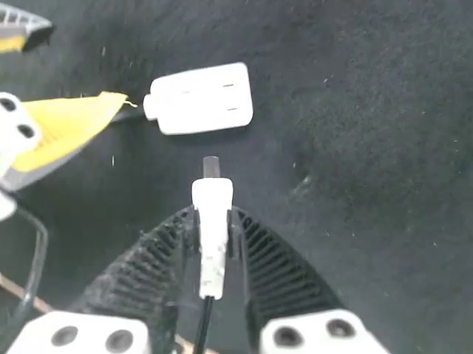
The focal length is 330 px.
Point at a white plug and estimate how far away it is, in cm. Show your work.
Position in the image: (209, 99)
Edge pixels: (144, 109), (251, 92)
Span in the image = sqrt((251 - 144)^2 + (109 - 92)^2) = 108 px
Real span ≈ 5.6 cm
Depth = focal length * real span / span in the image = 330 * 5.6 / 108 = 17.1 cm
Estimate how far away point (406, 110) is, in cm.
18.3
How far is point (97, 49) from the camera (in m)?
0.18
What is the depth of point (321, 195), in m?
0.20
